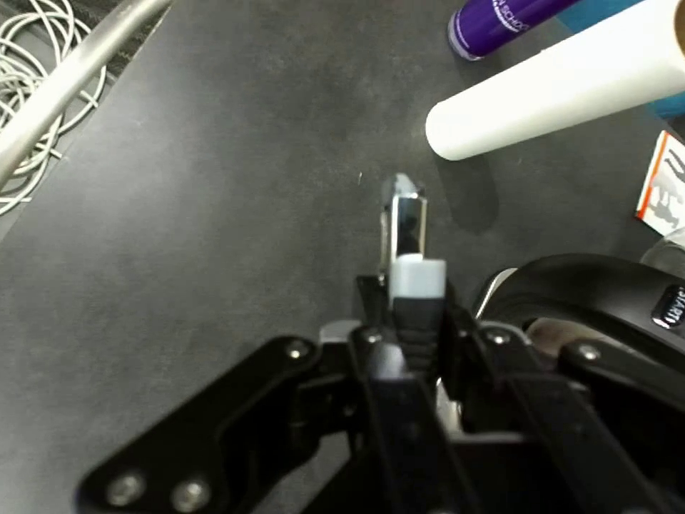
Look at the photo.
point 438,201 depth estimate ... 45.1 cm
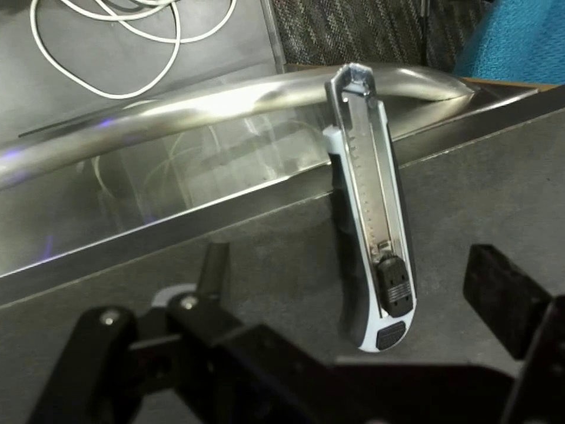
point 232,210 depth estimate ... 23.4 cm
